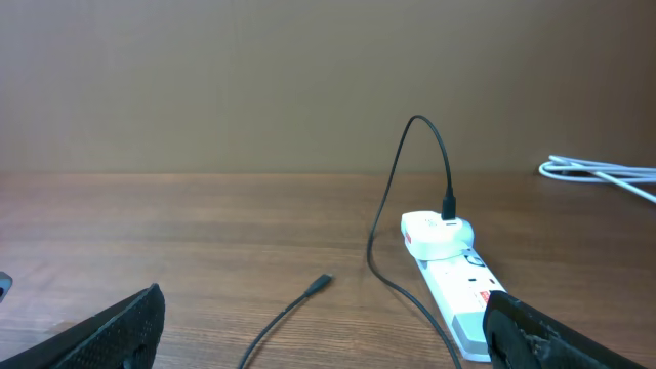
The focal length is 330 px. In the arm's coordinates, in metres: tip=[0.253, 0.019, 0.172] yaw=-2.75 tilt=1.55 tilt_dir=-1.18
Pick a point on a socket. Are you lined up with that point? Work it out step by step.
Socket: at (456, 282)
Spot straight below the gripper: below the picture
Offset right in the picture ≈ 0.119 m
Offset up in the picture ≈ 0.179 m
Picture right, in the arm's axes = (cos(yaw), sin(yaw)) = (cos(-2.75), sin(-2.75)) = (-0.924, -0.382)
Picture up, in the arm's axes = (-sin(yaw), cos(yaw)) = (0.382, -0.924)
Move = offset right · picture right + offset up · picture up = 0.119 · (-0.924, -0.382) + 0.179 · (0.382, -0.924) = (-0.042, -0.211) m
Goal = tip + move = (0.253, 0.019) + (-0.042, -0.211) = (0.211, -0.192) m
Length of the move = √((-0.042)² + (-0.211)²) = 0.215 m
Lined up (within 0.02 m)? 0.215 ≥ 0.02, so no
